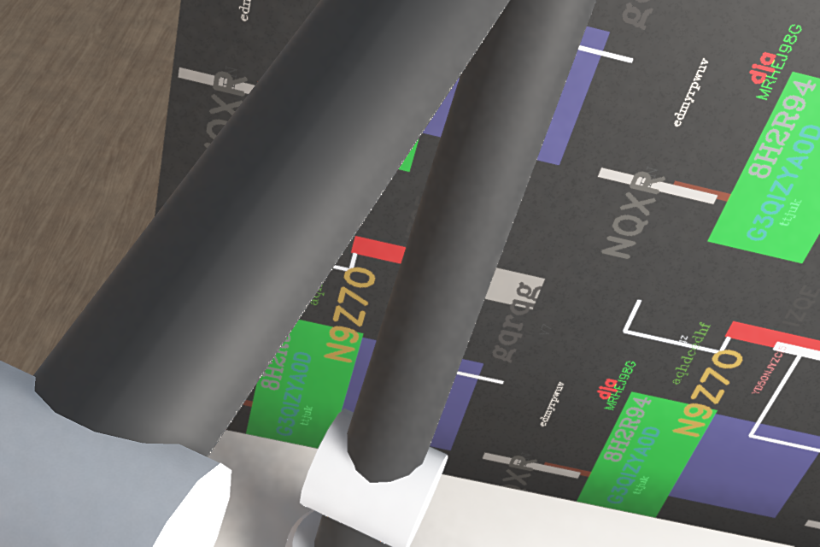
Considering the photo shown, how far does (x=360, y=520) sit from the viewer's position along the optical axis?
72.9 centimetres

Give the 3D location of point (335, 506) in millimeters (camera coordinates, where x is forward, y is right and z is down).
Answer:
(729, -49, 152)

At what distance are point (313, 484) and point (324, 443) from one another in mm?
27

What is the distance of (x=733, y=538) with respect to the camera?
95.1 cm

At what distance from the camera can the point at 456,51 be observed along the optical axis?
37.7 centimetres

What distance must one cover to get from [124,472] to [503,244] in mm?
376

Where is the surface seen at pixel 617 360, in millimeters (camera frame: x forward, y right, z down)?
(980, 183, 76)

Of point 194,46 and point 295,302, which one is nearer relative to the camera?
point 295,302

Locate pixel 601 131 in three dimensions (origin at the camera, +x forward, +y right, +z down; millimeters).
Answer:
(842, 145, -108)

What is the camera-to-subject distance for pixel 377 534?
0.733 metres

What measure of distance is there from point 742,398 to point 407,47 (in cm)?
73.0

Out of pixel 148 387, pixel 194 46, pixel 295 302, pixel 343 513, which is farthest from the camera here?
pixel 194 46

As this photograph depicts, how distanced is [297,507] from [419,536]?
0.098m

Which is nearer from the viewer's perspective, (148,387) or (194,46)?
(148,387)

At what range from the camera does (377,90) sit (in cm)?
35.3

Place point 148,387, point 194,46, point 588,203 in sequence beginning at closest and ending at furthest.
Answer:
point 148,387 → point 194,46 → point 588,203

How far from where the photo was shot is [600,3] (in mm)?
781

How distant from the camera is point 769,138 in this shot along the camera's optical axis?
83.9 cm

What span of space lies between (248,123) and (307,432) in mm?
738

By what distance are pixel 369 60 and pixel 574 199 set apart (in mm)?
546

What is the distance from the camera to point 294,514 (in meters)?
0.860

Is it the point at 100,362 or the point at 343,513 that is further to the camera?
the point at 343,513

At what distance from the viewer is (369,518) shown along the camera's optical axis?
2.378 feet
